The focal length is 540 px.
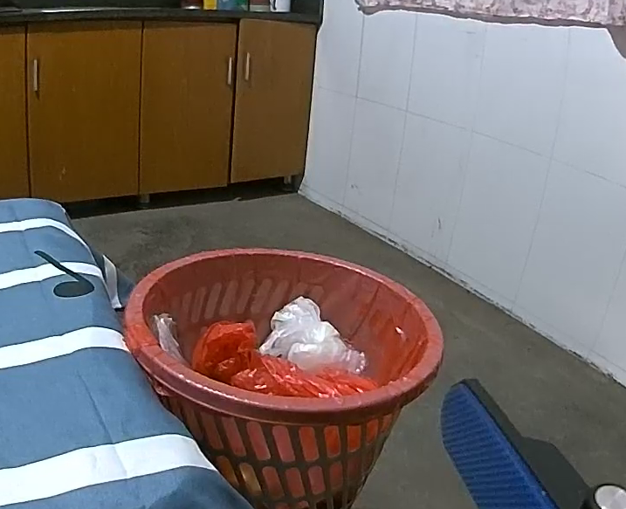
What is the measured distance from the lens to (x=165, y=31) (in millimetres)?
1768

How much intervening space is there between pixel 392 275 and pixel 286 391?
4.558 ft

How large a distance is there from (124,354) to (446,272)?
1.553 m

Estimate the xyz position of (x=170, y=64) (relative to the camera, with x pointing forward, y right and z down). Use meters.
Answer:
(1.828, -0.502, -0.694)

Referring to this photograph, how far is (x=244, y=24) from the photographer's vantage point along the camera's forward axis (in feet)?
6.335

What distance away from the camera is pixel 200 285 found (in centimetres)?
53.9

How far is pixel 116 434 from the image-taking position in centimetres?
30.1

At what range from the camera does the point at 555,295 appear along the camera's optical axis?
58.17 inches

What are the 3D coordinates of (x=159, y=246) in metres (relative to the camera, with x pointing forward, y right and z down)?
(1.760, -0.513, -0.025)

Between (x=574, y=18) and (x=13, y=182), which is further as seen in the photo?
(x=13, y=182)

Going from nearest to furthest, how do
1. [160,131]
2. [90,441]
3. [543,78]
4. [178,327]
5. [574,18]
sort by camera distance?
[90,441], [178,327], [574,18], [543,78], [160,131]

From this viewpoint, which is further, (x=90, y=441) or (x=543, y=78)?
(x=543, y=78)

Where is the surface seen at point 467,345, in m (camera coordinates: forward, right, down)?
(1.421, 0.426, 0.245)

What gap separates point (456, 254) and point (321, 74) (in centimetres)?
95.4

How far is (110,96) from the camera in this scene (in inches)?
68.70

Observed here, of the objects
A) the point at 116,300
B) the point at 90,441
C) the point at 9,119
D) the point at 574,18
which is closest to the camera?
the point at 90,441

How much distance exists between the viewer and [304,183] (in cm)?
239.6

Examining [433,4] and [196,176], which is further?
[196,176]

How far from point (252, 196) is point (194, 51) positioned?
2.353ft

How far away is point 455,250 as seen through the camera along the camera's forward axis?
1769 mm

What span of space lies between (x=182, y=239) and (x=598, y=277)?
1.344 metres

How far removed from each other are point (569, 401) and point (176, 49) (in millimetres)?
1700

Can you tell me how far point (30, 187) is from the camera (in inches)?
66.61
